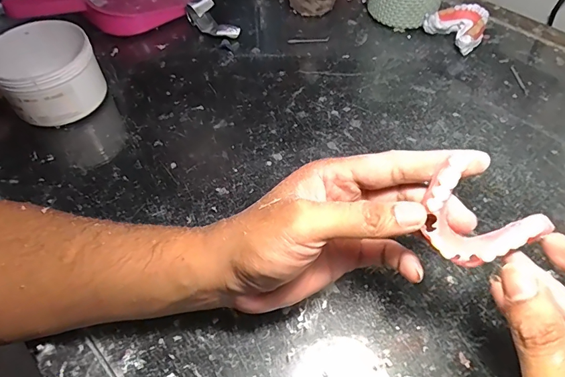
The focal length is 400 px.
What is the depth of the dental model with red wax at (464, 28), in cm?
47.0
